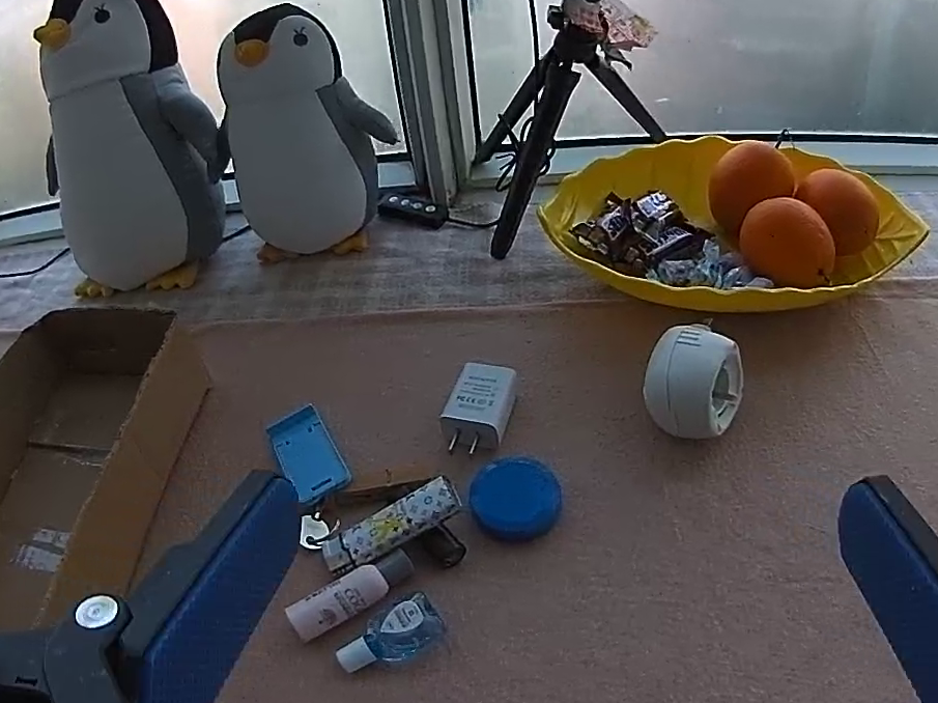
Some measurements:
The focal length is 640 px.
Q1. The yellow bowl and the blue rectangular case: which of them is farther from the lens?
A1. The yellow bowl

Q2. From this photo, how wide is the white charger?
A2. ~40 mm

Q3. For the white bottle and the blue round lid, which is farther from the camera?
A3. The blue round lid

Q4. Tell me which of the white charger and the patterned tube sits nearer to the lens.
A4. The patterned tube

